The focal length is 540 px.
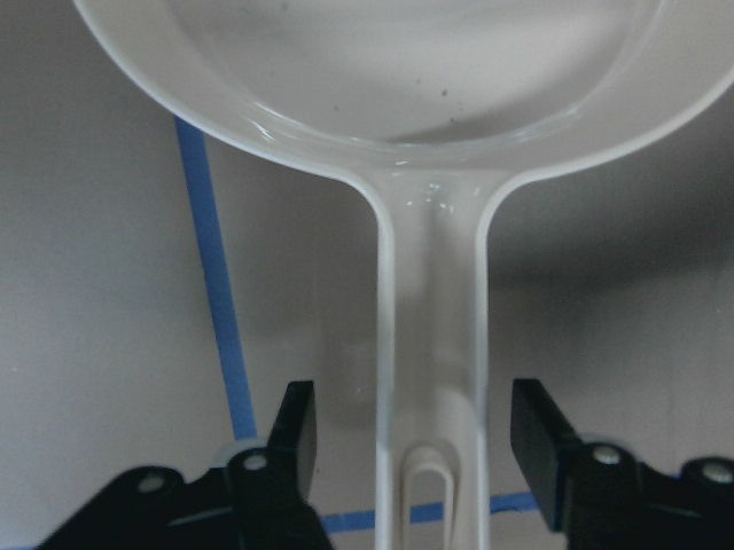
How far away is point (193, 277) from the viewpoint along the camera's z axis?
21.7 cm

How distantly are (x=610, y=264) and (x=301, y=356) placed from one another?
0.443ft

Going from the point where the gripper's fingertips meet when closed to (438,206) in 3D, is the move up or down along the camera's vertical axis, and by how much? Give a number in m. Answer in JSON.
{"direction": "up", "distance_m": 0.059}

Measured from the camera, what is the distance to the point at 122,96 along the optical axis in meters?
0.202

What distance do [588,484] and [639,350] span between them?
0.157m

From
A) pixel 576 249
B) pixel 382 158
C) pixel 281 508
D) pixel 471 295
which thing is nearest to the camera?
pixel 281 508

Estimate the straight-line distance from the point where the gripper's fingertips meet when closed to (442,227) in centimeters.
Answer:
5.4

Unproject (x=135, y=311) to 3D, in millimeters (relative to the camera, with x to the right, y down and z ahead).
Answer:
(-98, 15, 219)

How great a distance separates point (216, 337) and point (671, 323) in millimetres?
193

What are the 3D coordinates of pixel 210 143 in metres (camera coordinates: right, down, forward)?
(-0.064, -0.050, 0.207)

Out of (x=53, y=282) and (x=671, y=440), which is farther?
(x=671, y=440)

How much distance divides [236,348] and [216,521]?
131 millimetres

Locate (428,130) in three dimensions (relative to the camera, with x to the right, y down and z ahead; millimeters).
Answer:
(20, -55, 207)

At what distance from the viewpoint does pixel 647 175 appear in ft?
0.712

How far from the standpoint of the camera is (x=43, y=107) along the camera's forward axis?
20.2 cm

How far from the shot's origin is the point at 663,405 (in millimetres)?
237

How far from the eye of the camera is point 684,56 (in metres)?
0.174

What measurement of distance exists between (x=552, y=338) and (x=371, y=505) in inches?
4.30

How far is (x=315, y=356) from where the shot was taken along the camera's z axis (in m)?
0.226

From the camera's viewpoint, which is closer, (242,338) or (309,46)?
(309,46)

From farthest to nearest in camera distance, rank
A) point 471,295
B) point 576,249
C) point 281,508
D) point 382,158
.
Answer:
point 576,249
point 382,158
point 471,295
point 281,508

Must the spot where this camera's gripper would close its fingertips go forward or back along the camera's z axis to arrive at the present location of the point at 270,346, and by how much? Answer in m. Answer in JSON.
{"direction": "forward", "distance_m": 0.065}

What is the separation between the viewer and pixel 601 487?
0.093 metres

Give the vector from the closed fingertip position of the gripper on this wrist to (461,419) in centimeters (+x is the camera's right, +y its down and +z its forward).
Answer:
(1.5, 0.6, 0.4)

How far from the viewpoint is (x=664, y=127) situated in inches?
6.28

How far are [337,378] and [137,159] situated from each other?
0.389 ft
